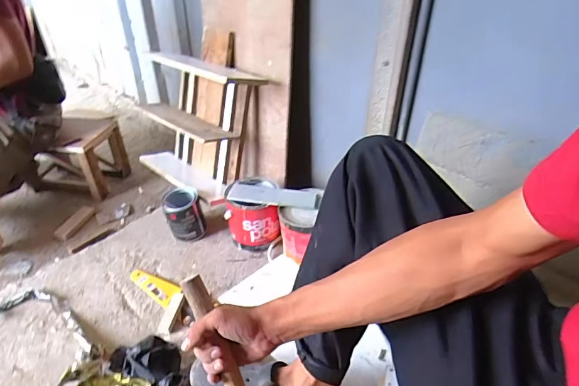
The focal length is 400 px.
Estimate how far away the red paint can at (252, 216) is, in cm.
112.9
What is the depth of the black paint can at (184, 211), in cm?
118.4
